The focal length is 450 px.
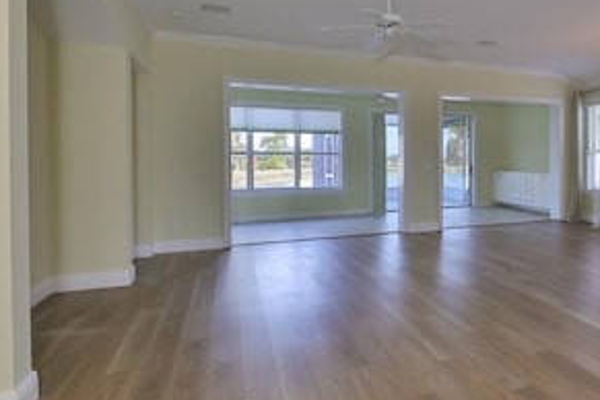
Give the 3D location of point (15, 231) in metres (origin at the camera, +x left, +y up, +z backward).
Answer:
(1.11, -0.11, -2.38)

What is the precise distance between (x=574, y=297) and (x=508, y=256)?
1.60 metres

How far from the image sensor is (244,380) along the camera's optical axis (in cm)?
254

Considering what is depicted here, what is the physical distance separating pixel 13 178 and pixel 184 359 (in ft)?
4.14

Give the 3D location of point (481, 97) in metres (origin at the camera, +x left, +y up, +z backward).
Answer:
(-2.94, 1.65, -6.58)

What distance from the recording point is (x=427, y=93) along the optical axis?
254 inches

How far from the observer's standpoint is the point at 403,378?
7.52 ft

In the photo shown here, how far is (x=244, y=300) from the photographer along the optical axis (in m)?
3.98

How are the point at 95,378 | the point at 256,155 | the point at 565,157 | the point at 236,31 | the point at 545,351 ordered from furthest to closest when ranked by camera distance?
the point at 256,155, the point at 565,157, the point at 236,31, the point at 95,378, the point at 545,351

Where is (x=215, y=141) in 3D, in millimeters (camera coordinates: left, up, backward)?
(902, 770, -6181)

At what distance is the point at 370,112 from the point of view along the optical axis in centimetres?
886

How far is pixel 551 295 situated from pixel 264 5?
3782 millimetres

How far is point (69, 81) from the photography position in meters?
4.33

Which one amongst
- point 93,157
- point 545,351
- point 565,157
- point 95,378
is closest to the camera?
point 545,351

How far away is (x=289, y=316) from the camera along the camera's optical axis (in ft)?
11.3

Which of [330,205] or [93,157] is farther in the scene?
[330,205]

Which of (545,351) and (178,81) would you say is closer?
(545,351)

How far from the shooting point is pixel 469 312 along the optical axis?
3103 mm

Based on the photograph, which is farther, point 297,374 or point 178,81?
point 178,81

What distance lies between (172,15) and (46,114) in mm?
1696

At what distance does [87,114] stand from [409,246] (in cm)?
362

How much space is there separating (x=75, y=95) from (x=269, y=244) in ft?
9.57

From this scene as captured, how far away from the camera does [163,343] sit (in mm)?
3185
